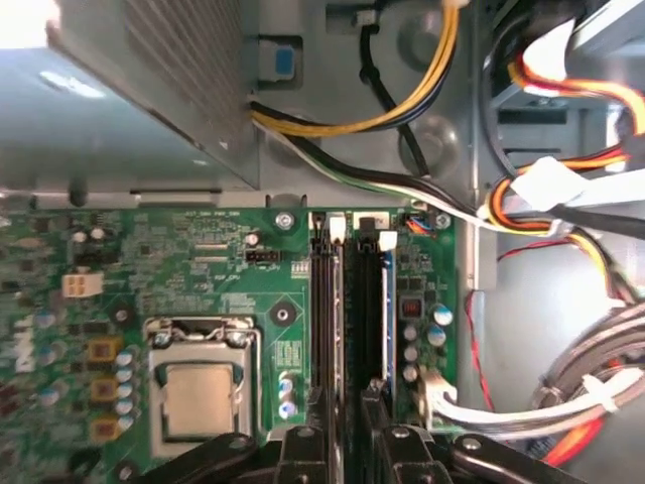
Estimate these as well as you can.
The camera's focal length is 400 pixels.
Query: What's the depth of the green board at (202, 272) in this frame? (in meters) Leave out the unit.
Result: 0.19
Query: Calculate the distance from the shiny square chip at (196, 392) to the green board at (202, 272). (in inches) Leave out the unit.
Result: 2
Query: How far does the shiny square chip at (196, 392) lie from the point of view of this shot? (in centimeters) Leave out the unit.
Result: 18
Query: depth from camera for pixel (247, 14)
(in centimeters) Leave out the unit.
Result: 17
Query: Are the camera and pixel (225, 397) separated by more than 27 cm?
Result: No
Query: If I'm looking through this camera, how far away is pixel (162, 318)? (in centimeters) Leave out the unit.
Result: 18
